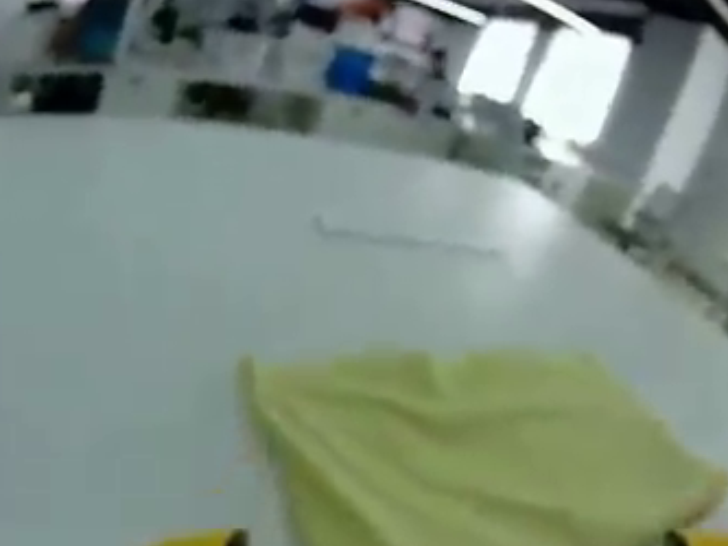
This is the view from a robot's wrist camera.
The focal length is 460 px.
For my depth test, please say which of point 134,228 and the pale yellow garment near 468,481 is the farther object.
Answer:
point 134,228
What's the distance to point 696,444 from the camera position, in feet? Roughly is fine. Leave out the unit.
Answer:
1
Which is the closer of the two, point 326,25 or point 696,160?
Answer:
point 696,160
Where along the depth axis is point 637,123, counting from the camera, in feet? Roughly is fine. Leave out the unit.
Answer:
13
